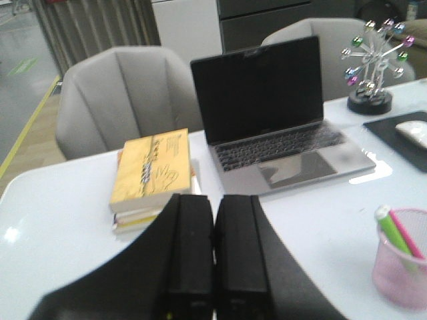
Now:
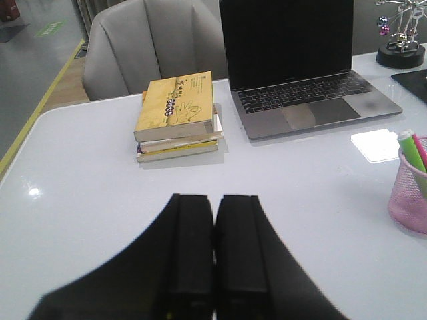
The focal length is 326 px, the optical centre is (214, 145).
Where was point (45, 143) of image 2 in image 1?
[15, 214]
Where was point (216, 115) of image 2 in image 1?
[194, 178]
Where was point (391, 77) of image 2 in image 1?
[364, 125]
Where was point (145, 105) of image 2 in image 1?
[121, 171]
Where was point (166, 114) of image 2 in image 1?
[142, 181]
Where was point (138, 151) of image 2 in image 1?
[114, 222]
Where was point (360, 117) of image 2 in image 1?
[336, 172]
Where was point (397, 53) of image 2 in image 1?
[366, 101]
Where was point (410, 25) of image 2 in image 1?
[376, 75]
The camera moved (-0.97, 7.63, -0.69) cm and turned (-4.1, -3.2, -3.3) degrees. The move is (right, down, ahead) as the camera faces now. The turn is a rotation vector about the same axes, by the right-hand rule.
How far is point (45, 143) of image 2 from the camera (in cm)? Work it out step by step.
Match in image 1: (15, 214)
Lens distortion: small
Without the rotation = (15, 214) rotated by (4.1, 3.2, 3.3) degrees = (38, 178)
Parallax in y = 178 - 143 = 35 px
Pixels from centre = 178 - 145 = 33 px
Depth = (focal length × move down - pixels from centre × move ahead) / parallax = (326 × 7.63 - 33 × (-0.69)) / 35 = (2487.38 - (-22.77)) / 35 = 2510.15 / 35 = 71.7 cm
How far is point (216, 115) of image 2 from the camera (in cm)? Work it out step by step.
Match in image 1: (194, 178)
Lens distortion: small
Without the rotation = (194, 178) rotated by (4.1, 3.2, 3.3) degrees = (211, 154)
Parallax in y = 154 - 115 = 39 px
Pixels from centre = 154 - 145 = 9 px
Depth = (focal length × move down - pixels from centre × move ahead) / parallax = (326 × 7.63 - 9 × (-0.69)) / 39 = (2487.38 - (-6.21)) / 39 = 2493.59 / 39 = 63.9 cm
